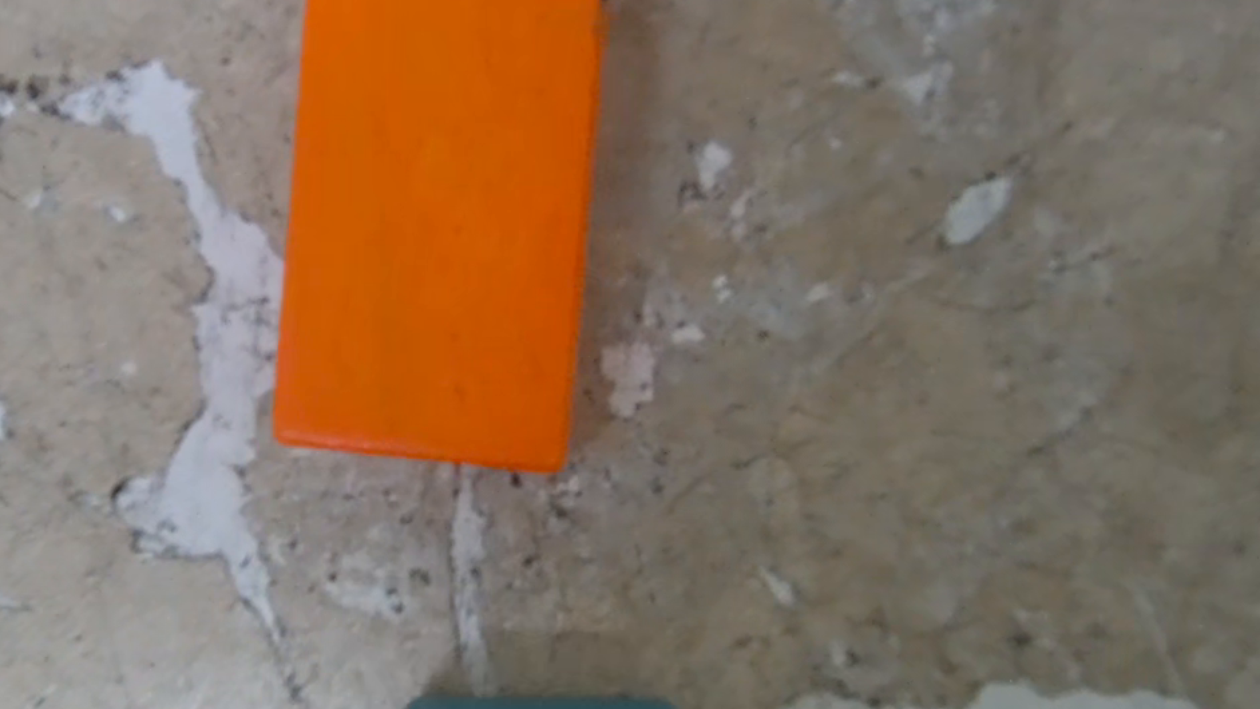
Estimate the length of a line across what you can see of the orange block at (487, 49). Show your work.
Physical size ≈ 2.8 cm
Edge pixels: (305, 33), (600, 59)
Size in pixels = √((600 - 305)² + (59 - 33)²) = 296 px
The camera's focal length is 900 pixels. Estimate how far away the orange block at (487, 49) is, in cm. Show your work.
Distance from the camera = focal length · physical size / size in pixels = 900 · 2.8 / 296 = 8.5 cm
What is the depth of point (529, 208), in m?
0.085
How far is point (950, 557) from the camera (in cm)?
9.5
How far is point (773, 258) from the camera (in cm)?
9.7
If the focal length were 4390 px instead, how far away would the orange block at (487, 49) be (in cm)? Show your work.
Distance from the camera = focal length · physical size / size in pixels = 4390 · 2.8 / 296 = 41.5 cm
